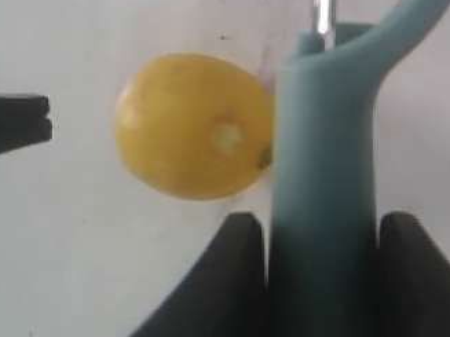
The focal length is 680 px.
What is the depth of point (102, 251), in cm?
32.3
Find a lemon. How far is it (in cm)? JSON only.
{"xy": [194, 127], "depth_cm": 24.9}
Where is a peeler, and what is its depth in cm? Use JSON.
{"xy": [325, 153], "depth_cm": 10.8}
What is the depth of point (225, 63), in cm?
27.2
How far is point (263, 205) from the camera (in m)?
0.298
